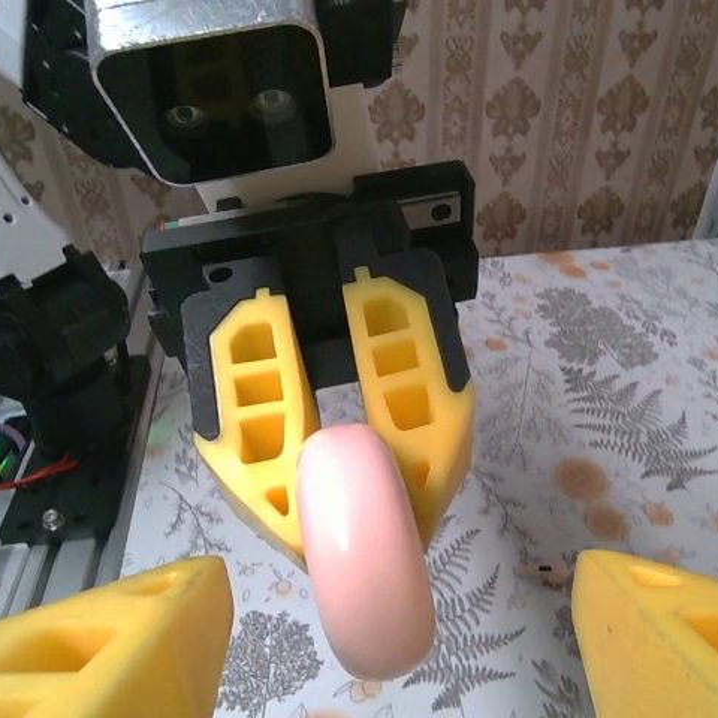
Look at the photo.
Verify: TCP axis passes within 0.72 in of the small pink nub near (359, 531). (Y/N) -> Y
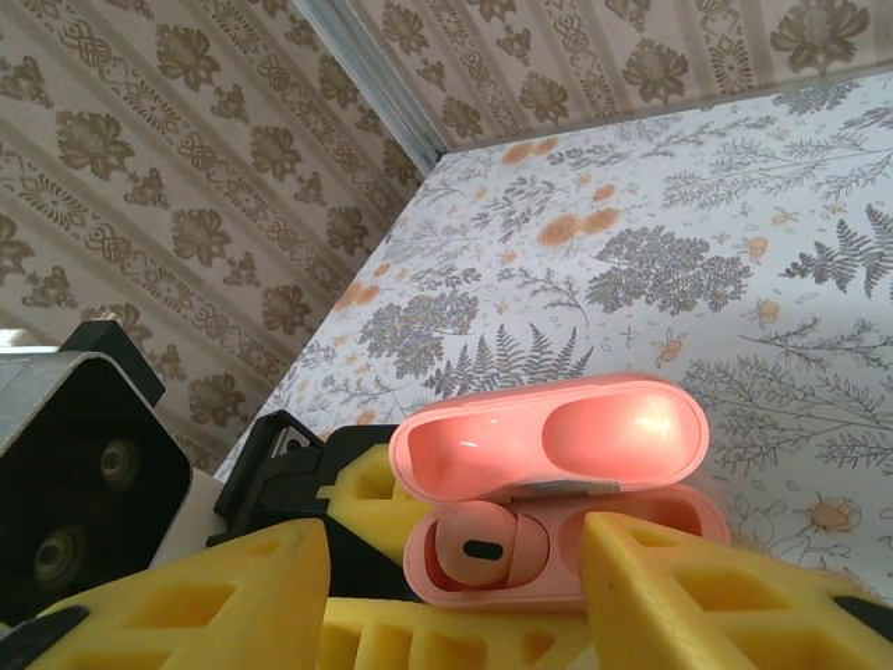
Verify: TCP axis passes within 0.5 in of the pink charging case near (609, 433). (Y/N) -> N
